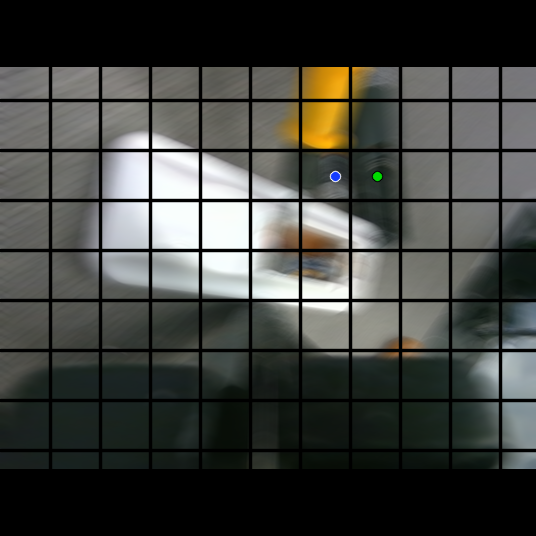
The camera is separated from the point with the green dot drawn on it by 7.1 in.
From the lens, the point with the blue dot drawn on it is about 6.6 in away.
